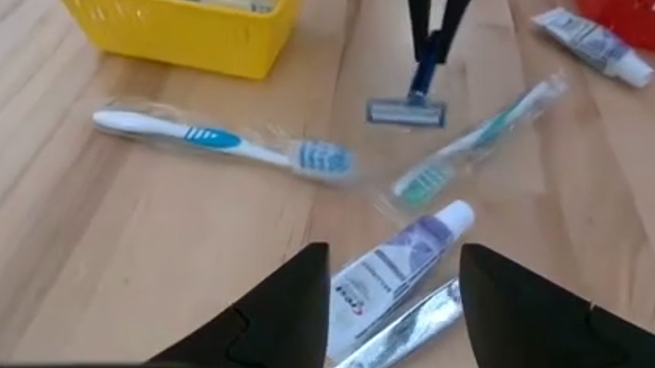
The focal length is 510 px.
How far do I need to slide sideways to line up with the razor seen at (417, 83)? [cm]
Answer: 3 to the right
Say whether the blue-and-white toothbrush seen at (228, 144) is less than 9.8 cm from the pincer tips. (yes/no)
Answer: no
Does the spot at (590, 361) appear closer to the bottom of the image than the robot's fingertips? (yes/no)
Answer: yes
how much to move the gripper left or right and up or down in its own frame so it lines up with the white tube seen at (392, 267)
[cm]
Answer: 1 to the right, 6 down
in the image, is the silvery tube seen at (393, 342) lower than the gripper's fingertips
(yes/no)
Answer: yes
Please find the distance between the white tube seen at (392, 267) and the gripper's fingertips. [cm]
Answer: 13
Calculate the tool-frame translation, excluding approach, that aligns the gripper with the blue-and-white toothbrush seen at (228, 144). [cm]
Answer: 8 to the left, 2 down
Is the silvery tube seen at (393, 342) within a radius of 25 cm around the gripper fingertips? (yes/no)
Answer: yes
